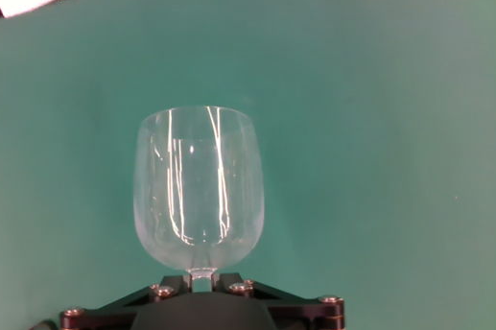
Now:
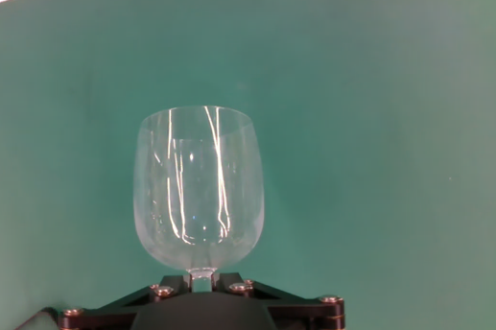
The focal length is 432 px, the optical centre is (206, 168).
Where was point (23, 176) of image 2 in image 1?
[28, 180]
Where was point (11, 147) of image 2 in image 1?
[17, 152]
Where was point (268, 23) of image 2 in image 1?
[267, 41]
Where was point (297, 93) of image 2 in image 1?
[294, 107]
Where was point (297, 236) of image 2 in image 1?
[292, 245]
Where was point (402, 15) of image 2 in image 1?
[394, 37]
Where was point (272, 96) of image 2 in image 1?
[270, 109]
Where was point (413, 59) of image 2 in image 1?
[404, 78]
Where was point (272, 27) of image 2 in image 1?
[271, 45]
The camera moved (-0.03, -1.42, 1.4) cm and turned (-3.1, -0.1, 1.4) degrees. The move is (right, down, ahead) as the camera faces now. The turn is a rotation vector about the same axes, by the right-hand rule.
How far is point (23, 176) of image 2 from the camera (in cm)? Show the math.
Same point in image 1: (28, 180)
Lens distortion: small
Corrected for the turn = (28, 180) rotated by (3.1, 0.1, -1.4) degrees = (29, 161)
Parallax in y = 161 − 176 = -15 px
Pixels from centre = 161 − 168 = -7 px
Depth = (focal length × move down − pixels from centre × move ahead) / parallax = (432 × (-1.42) − (-7) × 1.4) / (-15) = (-613.44 − (-9.8)) / (-15) = -603.64 / (-15) = 40.2 cm
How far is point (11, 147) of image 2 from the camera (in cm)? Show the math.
Same point in image 1: (17, 152)
Lens distortion: small
Corrected for the turn = (17, 152) rotated by (3.1, 0.1, -1.4) degrees = (17, 133)
Parallax in y = 133 − 147 = -14 px
Pixels from centre = 133 − 168 = -35 px
Depth = (focal length × move down − pixels from centre × move ahead) / parallax = (432 × (-1.42) − (-35) × 1.4) / (-14) = (-613.44 − (-49)) / (-14) = -564.44 / (-14) = 40.3 cm
